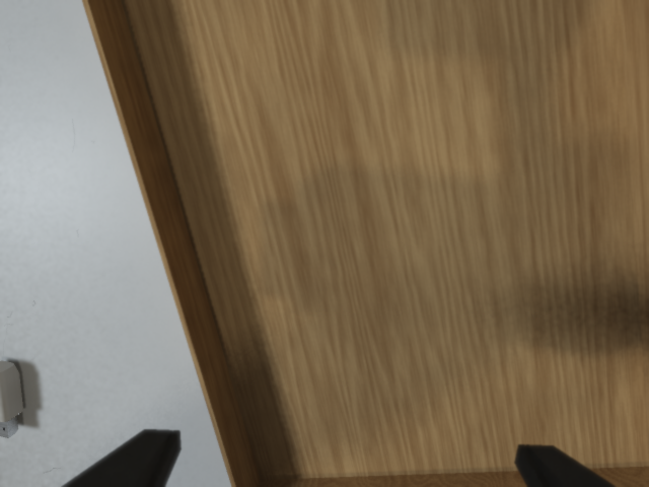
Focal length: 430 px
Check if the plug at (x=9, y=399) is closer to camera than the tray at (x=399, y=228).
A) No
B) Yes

A

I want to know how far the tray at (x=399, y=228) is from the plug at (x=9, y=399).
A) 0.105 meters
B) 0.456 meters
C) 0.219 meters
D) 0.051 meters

C

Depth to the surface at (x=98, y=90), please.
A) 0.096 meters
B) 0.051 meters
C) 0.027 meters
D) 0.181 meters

D

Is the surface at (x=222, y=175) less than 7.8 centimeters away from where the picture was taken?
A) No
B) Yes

A

